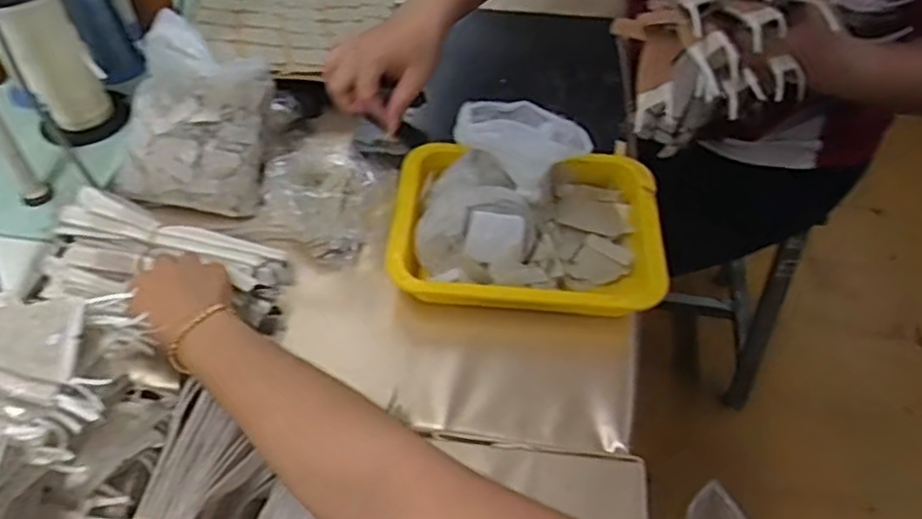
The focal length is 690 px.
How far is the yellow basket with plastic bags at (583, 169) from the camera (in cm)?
65.1
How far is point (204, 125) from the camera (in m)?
0.627
